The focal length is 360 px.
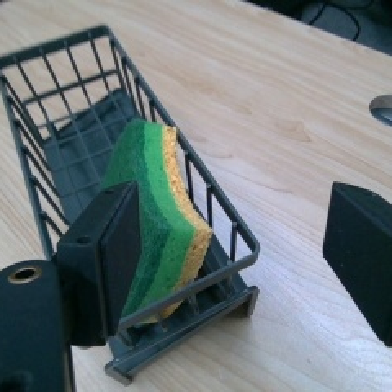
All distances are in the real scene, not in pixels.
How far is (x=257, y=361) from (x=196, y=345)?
1.60 inches

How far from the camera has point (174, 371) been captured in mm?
228

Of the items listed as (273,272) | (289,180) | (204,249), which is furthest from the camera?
(289,180)

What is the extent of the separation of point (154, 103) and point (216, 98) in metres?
0.16

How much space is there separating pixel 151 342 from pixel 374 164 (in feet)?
0.79

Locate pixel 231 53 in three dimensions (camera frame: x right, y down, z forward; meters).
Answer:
(0.043, -0.172, 0.426)

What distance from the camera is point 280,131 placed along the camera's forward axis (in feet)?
1.13

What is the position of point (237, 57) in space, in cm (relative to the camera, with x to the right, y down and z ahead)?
(5.0, -16.4, 41.9)

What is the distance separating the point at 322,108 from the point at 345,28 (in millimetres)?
1493

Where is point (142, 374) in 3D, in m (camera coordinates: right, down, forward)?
(-0.034, 0.115, 0.229)

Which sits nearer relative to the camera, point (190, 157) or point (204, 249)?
point (204, 249)

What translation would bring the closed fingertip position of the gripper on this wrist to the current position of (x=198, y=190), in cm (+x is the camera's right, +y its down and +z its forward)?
(-0.9, -1.1, 19.8)

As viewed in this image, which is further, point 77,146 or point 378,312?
point 77,146

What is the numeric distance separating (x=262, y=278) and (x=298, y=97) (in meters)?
0.21

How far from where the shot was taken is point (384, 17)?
1606mm

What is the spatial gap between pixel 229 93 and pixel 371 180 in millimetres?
170

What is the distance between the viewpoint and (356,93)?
369mm

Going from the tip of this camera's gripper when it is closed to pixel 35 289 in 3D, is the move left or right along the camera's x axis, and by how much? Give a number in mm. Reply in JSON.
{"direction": "left", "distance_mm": 40}

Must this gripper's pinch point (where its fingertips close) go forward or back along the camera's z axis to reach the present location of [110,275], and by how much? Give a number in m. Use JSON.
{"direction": "back", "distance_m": 0.038}

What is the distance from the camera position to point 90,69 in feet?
1.39

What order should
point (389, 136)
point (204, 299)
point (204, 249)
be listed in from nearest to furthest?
point (204, 249) → point (204, 299) → point (389, 136)

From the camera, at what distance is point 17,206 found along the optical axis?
1.035 feet

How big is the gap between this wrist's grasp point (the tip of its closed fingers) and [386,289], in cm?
5.0

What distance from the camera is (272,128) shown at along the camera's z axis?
34.8 centimetres

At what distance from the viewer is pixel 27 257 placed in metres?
0.29

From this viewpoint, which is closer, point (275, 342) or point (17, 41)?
point (275, 342)

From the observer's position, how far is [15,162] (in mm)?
346
